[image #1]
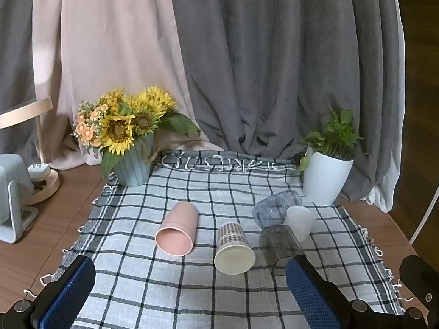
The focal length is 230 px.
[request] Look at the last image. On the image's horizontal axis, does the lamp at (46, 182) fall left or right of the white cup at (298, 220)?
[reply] left
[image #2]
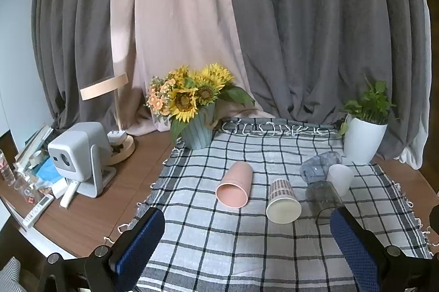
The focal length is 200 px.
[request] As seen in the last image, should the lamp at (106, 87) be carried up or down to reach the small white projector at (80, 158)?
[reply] down
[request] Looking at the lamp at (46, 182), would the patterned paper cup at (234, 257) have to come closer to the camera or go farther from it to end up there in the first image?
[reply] farther
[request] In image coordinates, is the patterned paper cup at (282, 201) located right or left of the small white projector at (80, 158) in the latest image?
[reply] right
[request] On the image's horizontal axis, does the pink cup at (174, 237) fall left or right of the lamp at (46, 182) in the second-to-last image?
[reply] right
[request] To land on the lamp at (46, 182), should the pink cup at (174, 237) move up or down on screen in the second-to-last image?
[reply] up
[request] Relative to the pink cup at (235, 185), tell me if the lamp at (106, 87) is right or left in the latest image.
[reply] left
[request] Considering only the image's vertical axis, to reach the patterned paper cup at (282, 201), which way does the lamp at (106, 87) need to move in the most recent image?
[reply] down
